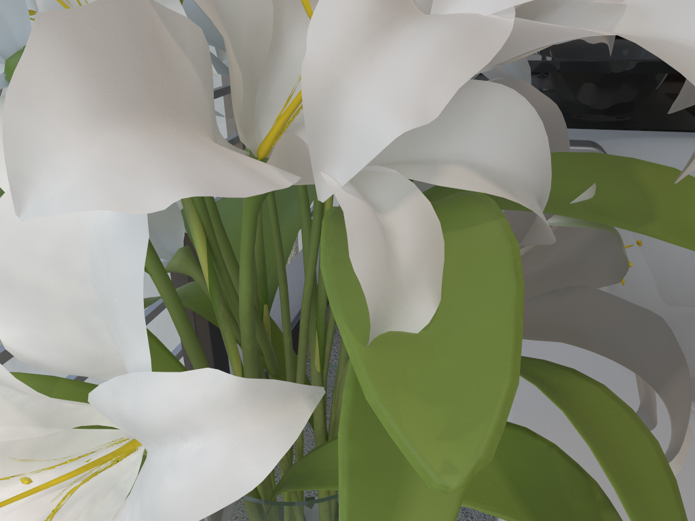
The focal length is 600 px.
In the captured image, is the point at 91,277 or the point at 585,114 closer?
the point at 91,277

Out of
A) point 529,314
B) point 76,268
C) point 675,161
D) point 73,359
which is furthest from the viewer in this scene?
point 675,161

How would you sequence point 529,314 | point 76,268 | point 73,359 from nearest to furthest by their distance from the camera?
point 76,268 < point 73,359 < point 529,314

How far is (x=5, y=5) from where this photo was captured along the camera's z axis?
0.23 metres

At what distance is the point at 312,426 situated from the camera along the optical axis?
41cm

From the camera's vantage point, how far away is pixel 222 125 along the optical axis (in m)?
2.10

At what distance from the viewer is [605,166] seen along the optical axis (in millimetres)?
267

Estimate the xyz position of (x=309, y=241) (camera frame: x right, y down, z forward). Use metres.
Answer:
(-0.02, -0.01, 0.34)

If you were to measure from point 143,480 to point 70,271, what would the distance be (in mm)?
73

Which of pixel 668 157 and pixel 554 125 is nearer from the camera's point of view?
pixel 554 125

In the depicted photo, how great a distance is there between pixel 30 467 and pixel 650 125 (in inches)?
142

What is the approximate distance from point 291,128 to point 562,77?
11.2 feet

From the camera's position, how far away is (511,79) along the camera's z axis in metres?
0.31

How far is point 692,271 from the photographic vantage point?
6.65ft

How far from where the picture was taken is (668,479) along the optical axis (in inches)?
9.8

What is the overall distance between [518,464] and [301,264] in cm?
327

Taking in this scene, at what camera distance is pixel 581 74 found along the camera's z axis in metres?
3.26

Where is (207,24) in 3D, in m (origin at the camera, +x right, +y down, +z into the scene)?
(-0.08, -0.13, 0.35)

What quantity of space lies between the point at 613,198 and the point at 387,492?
152 mm

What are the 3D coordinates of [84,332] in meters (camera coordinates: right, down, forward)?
(-0.09, 0.03, 0.22)

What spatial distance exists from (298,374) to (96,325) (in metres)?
0.17

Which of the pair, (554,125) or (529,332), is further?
(529,332)

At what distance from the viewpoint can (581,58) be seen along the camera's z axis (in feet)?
10.6
